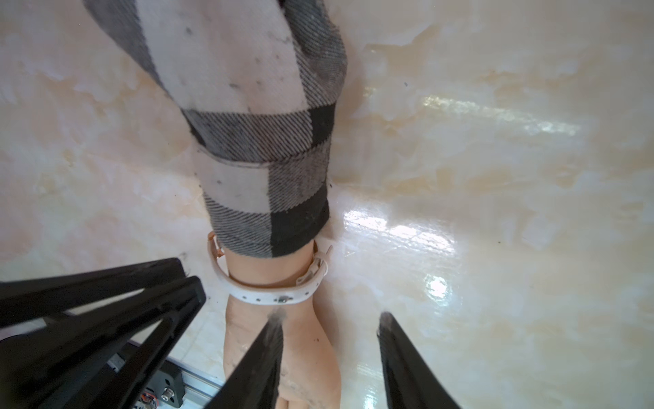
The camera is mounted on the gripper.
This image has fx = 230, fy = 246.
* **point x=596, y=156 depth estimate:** 93 mm
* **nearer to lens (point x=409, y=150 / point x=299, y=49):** Point x=299, y=49
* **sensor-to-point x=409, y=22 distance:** 93 mm
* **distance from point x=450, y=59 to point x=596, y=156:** 70 mm
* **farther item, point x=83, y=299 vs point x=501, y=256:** Point x=501, y=256
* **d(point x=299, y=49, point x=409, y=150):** 71 mm
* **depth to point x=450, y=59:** 94 mm
